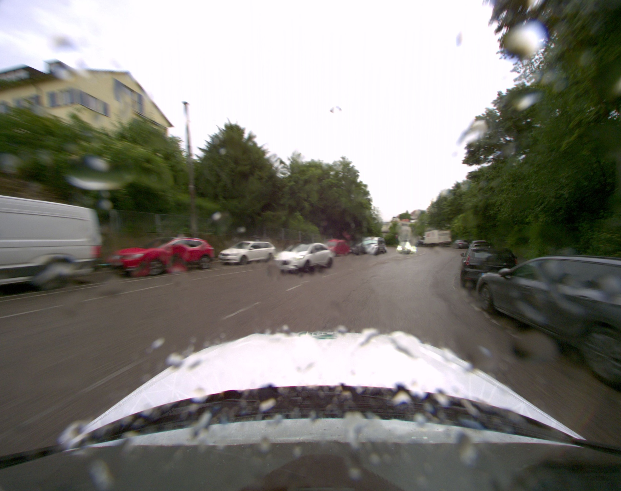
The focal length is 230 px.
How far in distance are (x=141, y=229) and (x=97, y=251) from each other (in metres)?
7.10

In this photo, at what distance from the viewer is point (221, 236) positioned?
18.3m

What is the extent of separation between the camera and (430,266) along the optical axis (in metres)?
14.1

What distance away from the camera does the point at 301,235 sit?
2721cm

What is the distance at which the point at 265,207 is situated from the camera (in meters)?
22.0

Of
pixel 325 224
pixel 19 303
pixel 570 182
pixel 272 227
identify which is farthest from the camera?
pixel 325 224

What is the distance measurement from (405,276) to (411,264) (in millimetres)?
5811

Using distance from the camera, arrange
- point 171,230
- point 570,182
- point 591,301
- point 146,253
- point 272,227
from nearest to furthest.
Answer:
point 591,301 < point 570,182 < point 146,253 < point 171,230 < point 272,227

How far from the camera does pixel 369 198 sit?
139ft

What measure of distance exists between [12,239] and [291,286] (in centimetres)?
735

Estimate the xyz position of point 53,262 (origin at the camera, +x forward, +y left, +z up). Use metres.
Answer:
(6.98, 7.85, -0.55)

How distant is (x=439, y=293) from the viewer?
23.1 feet

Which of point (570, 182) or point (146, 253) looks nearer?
point (570, 182)

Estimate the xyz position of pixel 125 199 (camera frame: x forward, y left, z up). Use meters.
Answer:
(12.02, 9.80, 2.26)

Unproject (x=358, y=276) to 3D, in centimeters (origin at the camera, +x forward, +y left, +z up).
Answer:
(1002, -187, -139)

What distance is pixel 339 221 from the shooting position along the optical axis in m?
34.2

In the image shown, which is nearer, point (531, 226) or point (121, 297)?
point (121, 297)

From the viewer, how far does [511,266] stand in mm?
4694

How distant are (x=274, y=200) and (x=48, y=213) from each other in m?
15.1

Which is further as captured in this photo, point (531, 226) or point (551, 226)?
point (531, 226)

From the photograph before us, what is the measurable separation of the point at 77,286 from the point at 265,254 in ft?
31.9

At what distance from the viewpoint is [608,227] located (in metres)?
7.25

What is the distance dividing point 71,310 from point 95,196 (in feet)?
35.1
